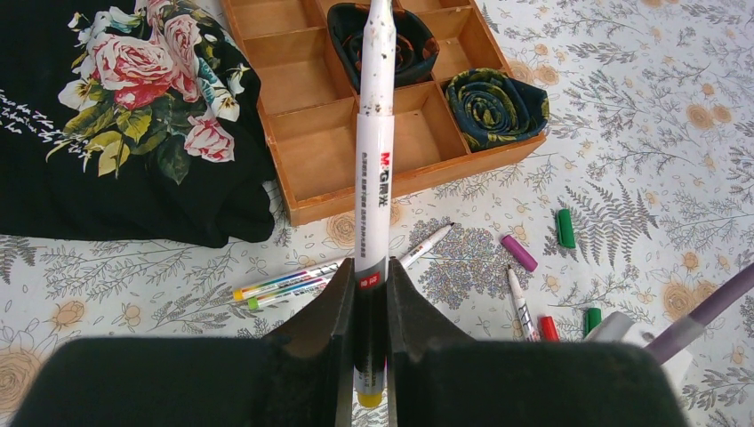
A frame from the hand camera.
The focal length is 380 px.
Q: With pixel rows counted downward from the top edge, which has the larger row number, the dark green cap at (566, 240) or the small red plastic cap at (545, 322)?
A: The small red plastic cap.
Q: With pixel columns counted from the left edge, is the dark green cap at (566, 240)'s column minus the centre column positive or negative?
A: Positive.
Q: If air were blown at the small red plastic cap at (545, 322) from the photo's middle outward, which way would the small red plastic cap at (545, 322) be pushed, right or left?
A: Right.
